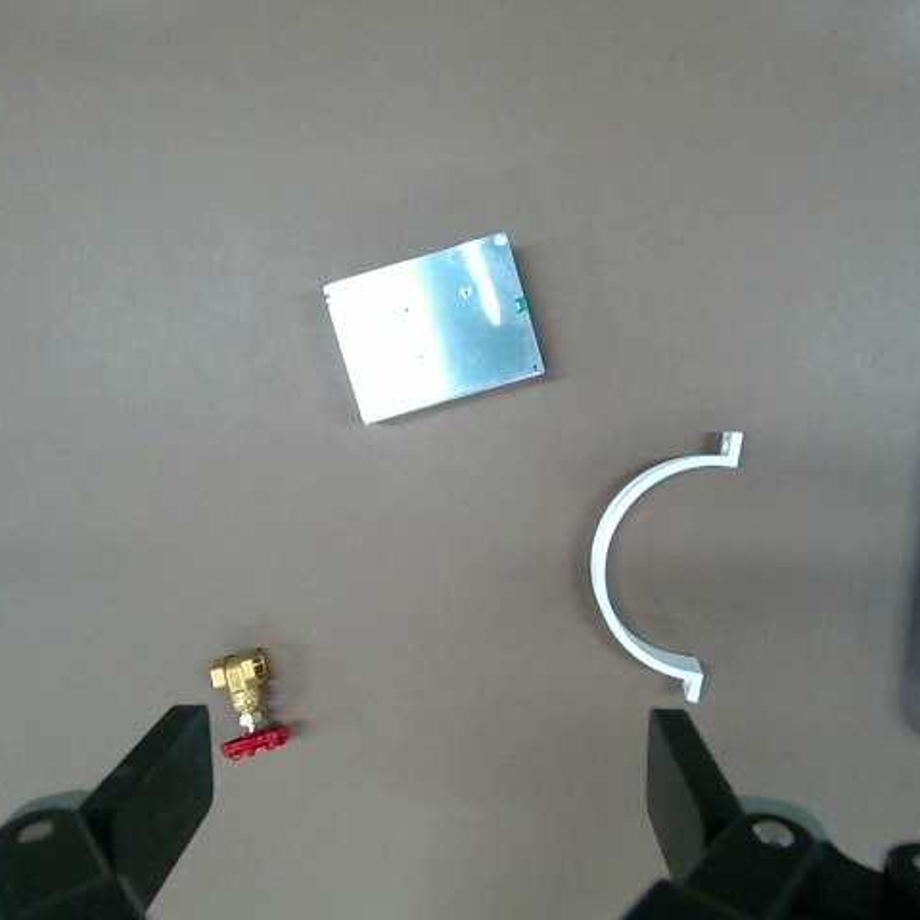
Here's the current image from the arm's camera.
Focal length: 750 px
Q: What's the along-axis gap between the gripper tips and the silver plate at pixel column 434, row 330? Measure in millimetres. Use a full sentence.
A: The forward distance from the fingertips along the approach axis to the silver plate at pixel column 434, row 330 is 354 millimetres.
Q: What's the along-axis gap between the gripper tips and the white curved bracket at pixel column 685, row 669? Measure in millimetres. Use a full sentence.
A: The forward distance from the fingertips along the approach axis to the white curved bracket at pixel column 685, row 669 is 369 millimetres.
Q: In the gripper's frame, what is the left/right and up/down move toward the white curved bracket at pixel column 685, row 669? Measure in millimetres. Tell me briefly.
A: Go 163 millimetres right and 118 millimetres down.
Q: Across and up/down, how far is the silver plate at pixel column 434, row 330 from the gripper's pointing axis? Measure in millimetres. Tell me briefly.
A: Shift 19 millimetres left and 125 millimetres up.
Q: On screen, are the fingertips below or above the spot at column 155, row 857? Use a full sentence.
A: In the picture, the fingertips are above the spot at column 155, row 857.
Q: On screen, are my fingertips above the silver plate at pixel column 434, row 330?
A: No.
